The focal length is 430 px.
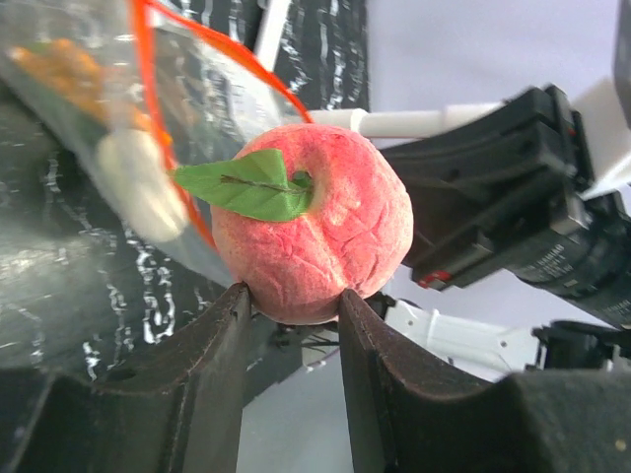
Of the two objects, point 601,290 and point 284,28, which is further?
point 284,28

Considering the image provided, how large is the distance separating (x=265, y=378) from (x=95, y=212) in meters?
0.358

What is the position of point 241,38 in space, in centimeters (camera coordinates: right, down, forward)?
(-9.1, -24.3, 52.0)

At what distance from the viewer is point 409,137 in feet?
1.332

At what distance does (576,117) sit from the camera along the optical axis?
0.197 metres

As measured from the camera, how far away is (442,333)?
566 mm

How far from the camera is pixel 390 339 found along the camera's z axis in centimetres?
9.3

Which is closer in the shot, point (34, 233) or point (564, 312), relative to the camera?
point (34, 233)

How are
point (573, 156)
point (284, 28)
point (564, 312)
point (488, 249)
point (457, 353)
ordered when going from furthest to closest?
point (564, 312)
point (284, 28)
point (457, 353)
point (488, 249)
point (573, 156)

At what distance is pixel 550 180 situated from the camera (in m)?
0.179

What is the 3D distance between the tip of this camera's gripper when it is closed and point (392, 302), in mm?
491

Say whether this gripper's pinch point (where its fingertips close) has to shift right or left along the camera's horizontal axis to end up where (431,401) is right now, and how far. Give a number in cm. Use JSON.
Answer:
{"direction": "right", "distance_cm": 2.0}

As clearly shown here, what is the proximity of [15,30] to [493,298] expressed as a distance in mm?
827

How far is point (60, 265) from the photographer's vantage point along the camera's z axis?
369mm

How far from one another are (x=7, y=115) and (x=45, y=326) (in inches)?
7.06

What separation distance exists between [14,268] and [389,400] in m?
0.376

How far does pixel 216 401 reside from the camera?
0.286 ft

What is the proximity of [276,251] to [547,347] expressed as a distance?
0.476 m

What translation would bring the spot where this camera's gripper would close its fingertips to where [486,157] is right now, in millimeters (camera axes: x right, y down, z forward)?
(85, -55, 45)

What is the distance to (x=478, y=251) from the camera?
209mm

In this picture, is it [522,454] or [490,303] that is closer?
[522,454]

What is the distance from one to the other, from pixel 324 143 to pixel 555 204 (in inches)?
4.25

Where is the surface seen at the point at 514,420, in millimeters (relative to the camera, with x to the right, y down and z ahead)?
(17, 15, 36)

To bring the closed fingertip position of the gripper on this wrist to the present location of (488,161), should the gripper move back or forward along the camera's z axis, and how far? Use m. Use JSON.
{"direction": "forward", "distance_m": 0.042}

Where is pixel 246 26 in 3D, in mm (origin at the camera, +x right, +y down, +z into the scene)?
(-85, -262, 526)

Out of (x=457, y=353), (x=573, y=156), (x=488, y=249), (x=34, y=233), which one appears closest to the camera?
(x=573, y=156)

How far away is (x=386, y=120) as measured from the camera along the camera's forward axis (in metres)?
0.414
